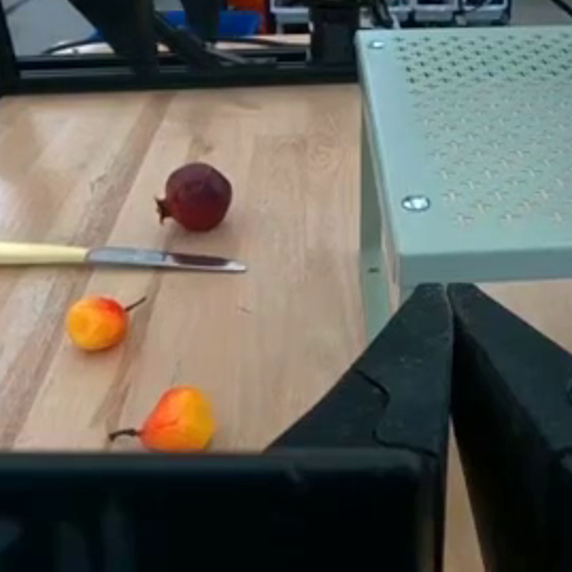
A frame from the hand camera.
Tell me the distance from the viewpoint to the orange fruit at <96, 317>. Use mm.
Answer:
378 millimeters
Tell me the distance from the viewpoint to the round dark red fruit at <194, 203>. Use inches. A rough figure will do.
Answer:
19 inches
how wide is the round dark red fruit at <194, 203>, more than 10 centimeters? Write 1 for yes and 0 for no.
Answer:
0
